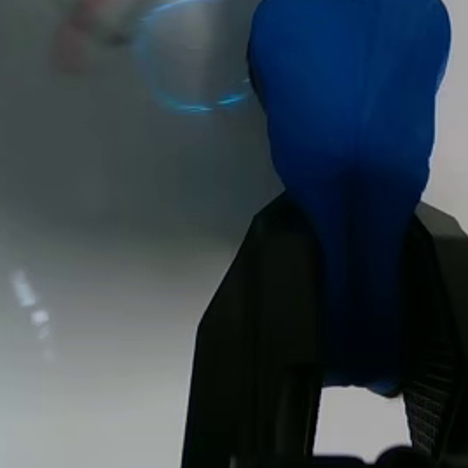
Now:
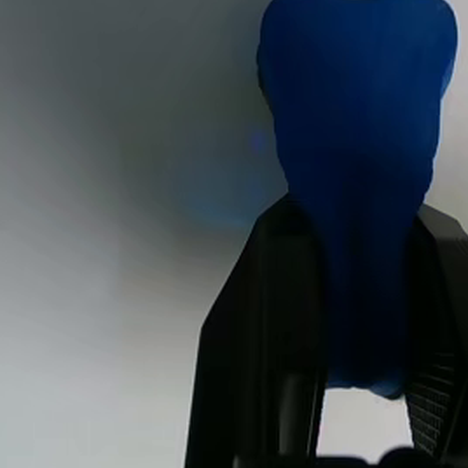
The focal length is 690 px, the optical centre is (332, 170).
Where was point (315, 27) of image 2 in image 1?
moved
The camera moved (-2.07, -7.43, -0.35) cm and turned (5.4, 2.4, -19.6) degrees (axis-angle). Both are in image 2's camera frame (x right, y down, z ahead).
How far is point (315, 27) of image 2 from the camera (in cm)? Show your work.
In image 1: it moved, so can't triangulate
Depth ~ 12.4 cm
